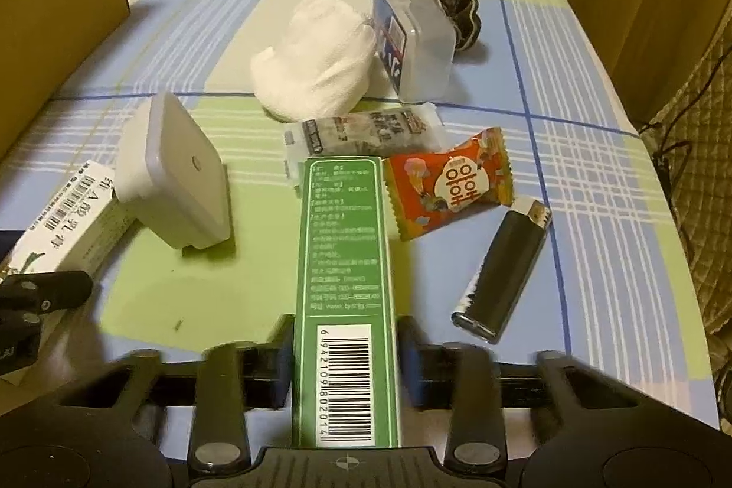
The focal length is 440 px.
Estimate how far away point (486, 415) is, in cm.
6.7
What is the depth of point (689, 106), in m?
0.579
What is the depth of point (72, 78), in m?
0.310
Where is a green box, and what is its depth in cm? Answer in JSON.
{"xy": [346, 399], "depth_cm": 10.4}
